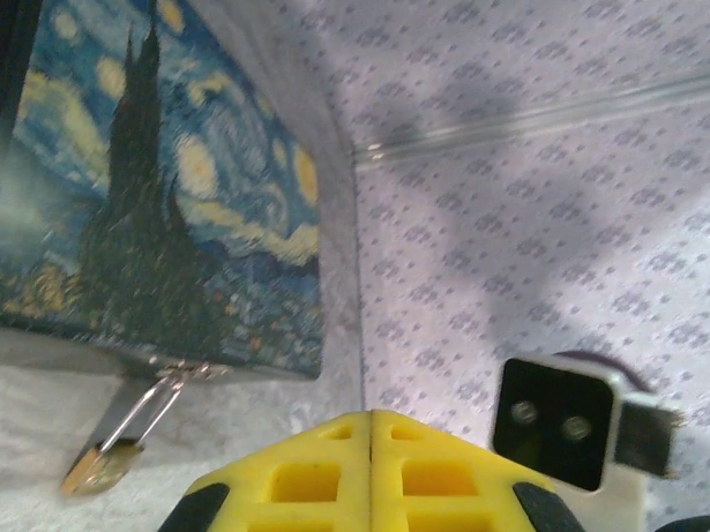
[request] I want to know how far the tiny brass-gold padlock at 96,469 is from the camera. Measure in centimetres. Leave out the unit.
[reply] 22
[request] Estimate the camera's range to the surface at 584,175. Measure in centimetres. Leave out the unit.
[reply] 79
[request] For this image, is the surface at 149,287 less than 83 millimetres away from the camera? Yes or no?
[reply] No
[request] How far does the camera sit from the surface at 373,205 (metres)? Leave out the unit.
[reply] 0.89
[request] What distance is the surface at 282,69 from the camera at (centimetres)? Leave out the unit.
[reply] 57
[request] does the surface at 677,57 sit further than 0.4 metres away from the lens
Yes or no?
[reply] Yes
